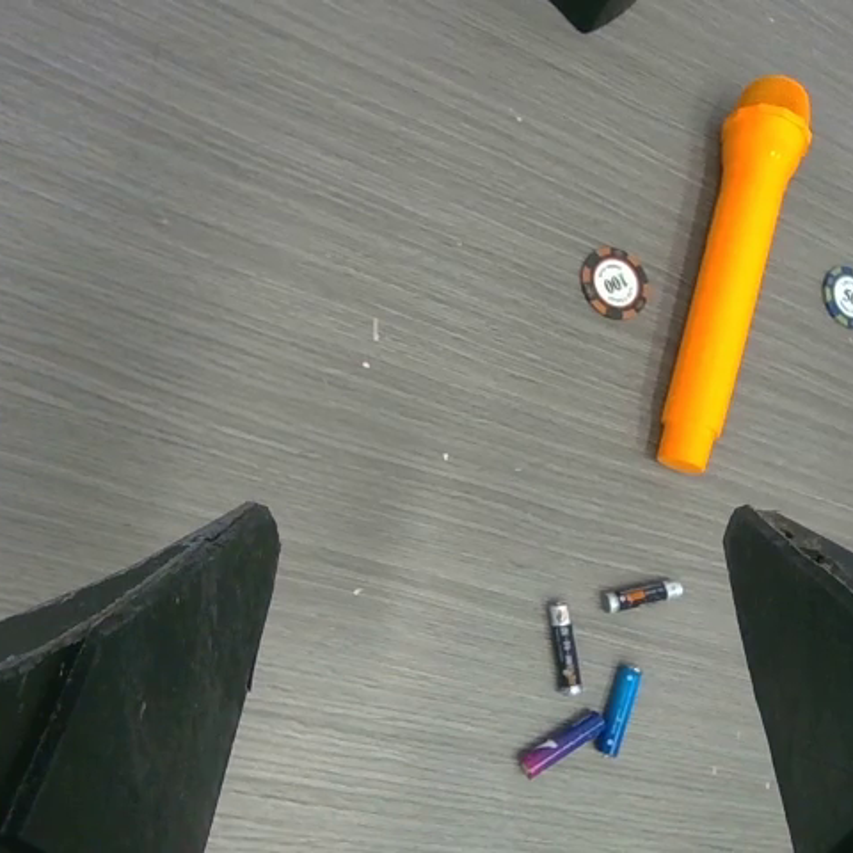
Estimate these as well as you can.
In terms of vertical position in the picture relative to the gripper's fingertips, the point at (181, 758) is further down.
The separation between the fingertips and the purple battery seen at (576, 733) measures 24.0 cm.
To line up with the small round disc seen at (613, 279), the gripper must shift right.
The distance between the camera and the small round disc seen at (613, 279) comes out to 41.1 cm.
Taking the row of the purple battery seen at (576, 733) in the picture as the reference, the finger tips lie above it.
